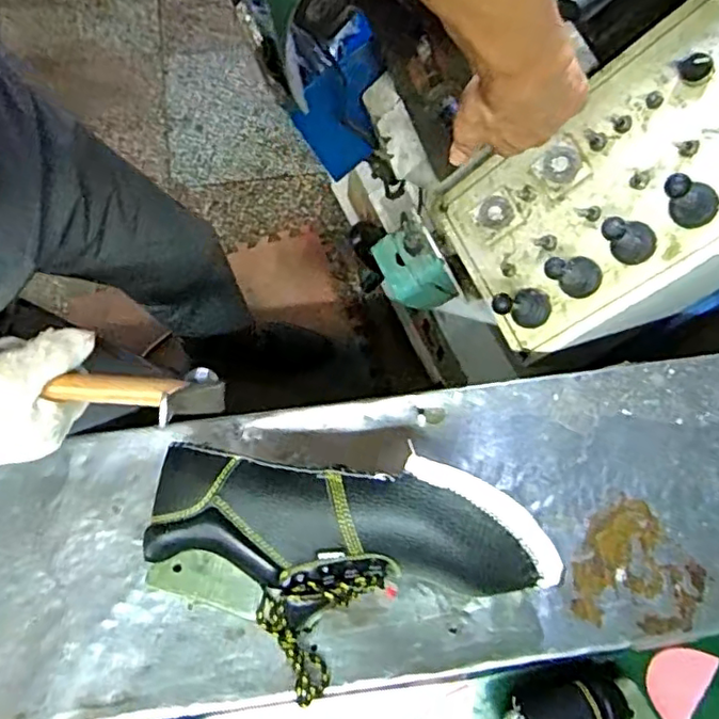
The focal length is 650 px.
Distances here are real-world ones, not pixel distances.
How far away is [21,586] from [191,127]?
123.4 centimetres

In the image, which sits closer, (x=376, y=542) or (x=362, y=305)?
(x=376, y=542)

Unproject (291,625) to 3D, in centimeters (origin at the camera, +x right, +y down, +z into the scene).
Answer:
(-5.0, 19.4, 47.5)

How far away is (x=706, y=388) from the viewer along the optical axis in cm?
59.5

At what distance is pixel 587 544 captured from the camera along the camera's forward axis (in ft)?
1.79

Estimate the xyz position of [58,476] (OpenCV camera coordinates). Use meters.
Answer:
(-0.256, 0.099, 0.548)

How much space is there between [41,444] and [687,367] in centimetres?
53.6

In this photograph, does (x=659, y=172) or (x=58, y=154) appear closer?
(x=58, y=154)

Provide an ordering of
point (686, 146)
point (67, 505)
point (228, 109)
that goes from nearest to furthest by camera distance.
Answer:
point (67, 505) → point (686, 146) → point (228, 109)

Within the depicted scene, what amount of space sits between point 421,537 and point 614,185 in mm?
415

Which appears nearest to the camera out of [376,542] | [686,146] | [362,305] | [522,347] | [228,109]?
[376,542]

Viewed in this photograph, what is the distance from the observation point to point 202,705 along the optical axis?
481 millimetres

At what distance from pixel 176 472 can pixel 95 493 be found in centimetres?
10.7

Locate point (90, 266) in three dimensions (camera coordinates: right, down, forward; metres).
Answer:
(-0.288, -0.100, 0.694)

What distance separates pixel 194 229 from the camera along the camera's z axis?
75.5 cm

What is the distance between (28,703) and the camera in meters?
0.47

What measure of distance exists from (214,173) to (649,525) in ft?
4.02

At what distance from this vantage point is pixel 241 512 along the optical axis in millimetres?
466

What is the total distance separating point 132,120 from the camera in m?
1.53

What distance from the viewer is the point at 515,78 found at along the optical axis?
0.44m

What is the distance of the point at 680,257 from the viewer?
631 millimetres

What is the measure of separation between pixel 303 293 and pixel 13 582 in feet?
3.06

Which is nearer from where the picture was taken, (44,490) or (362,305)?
(44,490)
